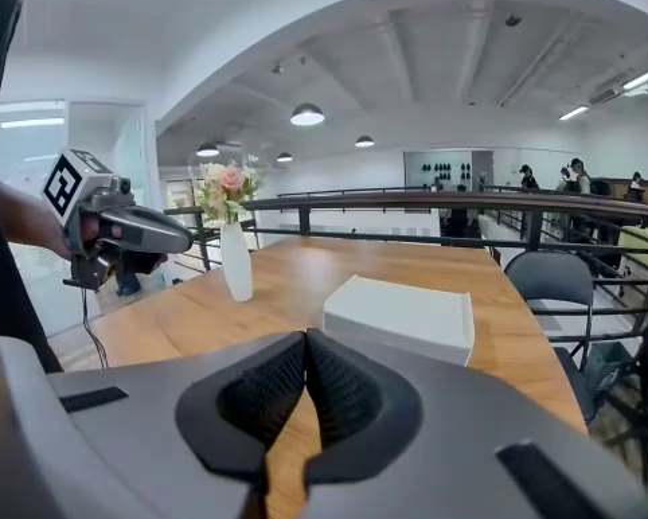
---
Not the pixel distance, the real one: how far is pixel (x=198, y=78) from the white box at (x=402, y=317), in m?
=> 2.502 m
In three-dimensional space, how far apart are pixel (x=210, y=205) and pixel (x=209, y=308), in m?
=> 0.290 m
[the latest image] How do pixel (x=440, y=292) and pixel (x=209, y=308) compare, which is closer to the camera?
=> Pixel (x=440, y=292)
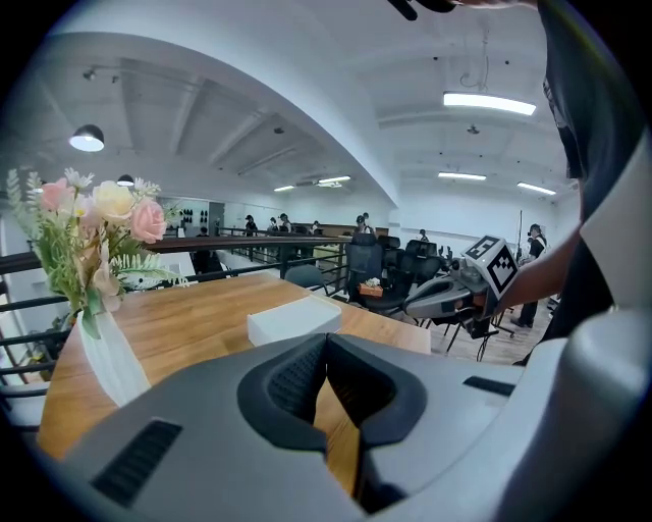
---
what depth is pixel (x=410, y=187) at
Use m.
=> 4.922 m
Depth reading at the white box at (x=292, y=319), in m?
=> 0.424 m
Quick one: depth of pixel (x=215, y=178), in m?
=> 5.060 m
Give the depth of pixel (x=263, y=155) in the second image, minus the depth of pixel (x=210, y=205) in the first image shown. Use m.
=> 4.187 m
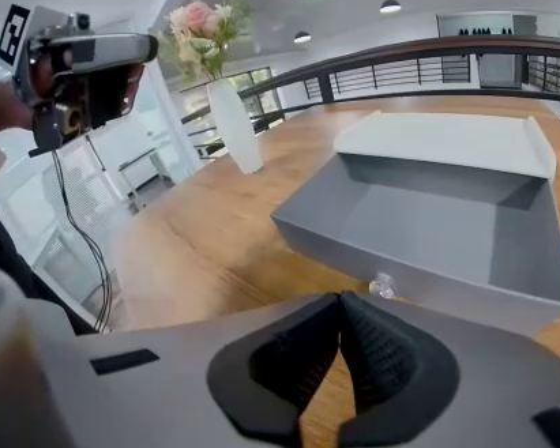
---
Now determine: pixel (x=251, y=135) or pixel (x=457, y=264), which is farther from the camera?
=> Pixel (x=251, y=135)
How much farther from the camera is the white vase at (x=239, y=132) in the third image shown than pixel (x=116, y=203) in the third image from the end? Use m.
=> 0.257 m
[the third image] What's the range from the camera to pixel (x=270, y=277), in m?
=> 0.247 m
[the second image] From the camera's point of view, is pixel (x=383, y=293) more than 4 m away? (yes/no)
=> No
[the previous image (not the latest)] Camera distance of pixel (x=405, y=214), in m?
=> 5.200 m
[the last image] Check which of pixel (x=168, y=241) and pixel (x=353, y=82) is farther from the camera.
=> Pixel (x=353, y=82)
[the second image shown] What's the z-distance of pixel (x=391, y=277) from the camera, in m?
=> 2.471 m
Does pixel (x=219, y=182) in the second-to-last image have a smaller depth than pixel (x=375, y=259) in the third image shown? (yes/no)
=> No
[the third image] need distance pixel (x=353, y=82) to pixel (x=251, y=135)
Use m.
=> 6.232 m
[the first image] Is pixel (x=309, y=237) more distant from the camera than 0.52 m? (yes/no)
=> Yes
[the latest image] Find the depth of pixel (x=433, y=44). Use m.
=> 0.472 m
